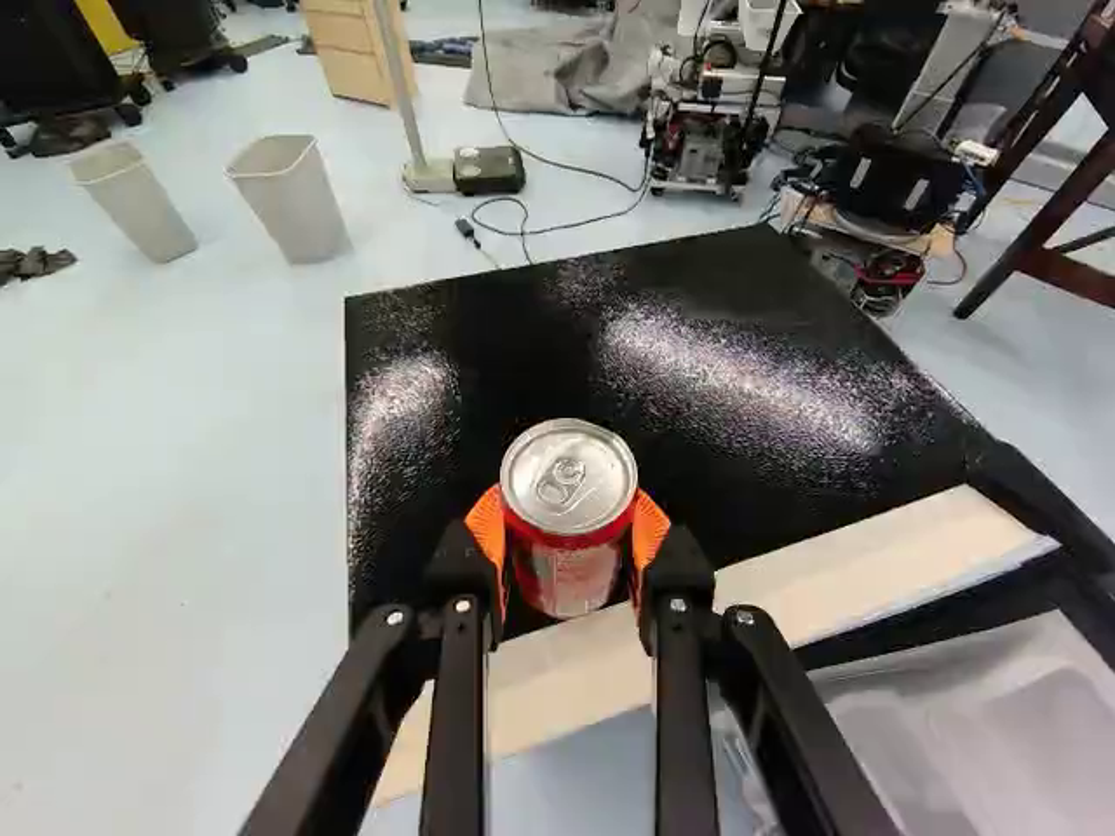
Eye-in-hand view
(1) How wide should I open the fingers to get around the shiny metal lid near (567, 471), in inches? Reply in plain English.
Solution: The span of the shiny metal lid near (567, 471) from edge to edge is 2.2 in.
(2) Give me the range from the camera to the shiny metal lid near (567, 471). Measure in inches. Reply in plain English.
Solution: The shiny metal lid near (567, 471) has a depth from the camera of 6.8 in.
